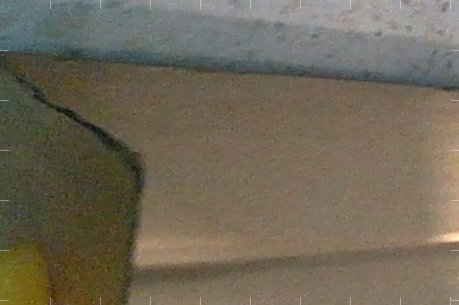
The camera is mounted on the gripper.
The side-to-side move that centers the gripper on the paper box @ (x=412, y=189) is three centimetres right.
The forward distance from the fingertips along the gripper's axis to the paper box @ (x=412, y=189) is seven centimetres.
